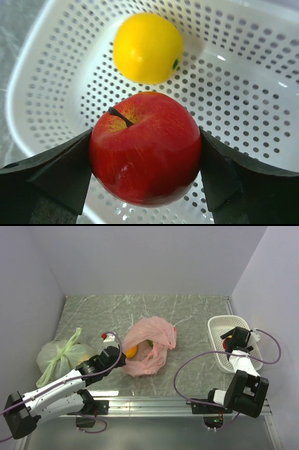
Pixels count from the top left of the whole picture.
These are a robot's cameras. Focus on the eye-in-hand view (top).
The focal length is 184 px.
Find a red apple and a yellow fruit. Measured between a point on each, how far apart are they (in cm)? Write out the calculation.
Red apple: at (145, 149), depth ≈ 10.0 cm
Yellow fruit: at (148, 46), depth ≈ 17.8 cm
Offset across the image ≈ 8.3 cm
Depth offset = 17.8 − 10.0 = 7.8 cm
Distance = √(offset across the image² + depth offset²) = √(8.3² + 7.8²) = 11.4 cm
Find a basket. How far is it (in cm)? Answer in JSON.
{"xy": [38, 70], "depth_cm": 23.9}
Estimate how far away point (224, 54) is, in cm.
22.3
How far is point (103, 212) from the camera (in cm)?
18.0
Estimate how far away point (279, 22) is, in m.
0.144
